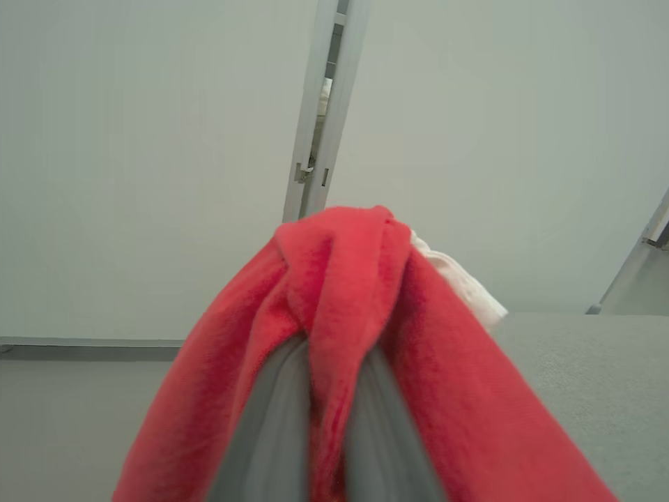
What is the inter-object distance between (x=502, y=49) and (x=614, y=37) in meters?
0.244

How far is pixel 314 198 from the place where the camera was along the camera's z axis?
707 millimetres

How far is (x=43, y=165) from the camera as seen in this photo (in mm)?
555

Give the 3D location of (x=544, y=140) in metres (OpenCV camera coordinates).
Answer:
(0.438, -0.230, 0.744)

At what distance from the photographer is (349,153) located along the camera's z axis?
68.4 centimetres

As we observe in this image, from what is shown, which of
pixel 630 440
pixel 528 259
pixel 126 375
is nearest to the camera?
pixel 630 440

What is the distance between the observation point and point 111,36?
513 millimetres

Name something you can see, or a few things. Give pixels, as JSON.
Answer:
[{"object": "red garment", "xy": [350, 279]}]

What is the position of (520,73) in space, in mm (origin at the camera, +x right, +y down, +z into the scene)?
(348, -332, 672)

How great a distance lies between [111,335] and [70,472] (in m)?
0.271

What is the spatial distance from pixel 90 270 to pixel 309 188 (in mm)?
467

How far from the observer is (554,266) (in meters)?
0.900

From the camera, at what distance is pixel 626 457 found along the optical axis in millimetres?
319

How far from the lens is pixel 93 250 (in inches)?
24.78

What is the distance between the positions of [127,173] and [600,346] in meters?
0.835

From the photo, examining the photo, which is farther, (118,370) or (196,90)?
(118,370)

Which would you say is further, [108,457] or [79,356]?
[79,356]

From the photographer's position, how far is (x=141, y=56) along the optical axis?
53.5cm
